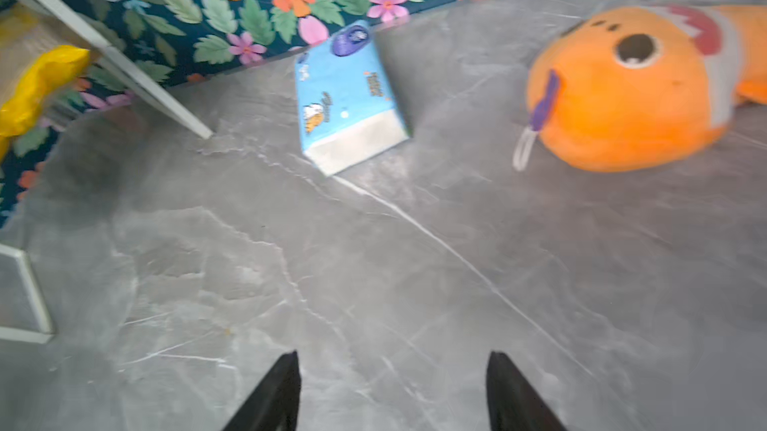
I'd like to know the width of the light-blue tissue pack. Use mm. A rough figure will do. Reply in plain English. Answer: The light-blue tissue pack: about 95 mm.
Which object lies further away from the lens, the light-blue tissue pack or the white frame bar at (x=0, y=249)? Reply in plain English. Answer: The white frame bar, by depth.
Roughly how far is the orange plush toy at (x=639, y=84) from the light-blue tissue pack at (x=352, y=123) in the actual scene? Use mm. A rough figure will do. Reply in plain English. Answer: ~213 mm
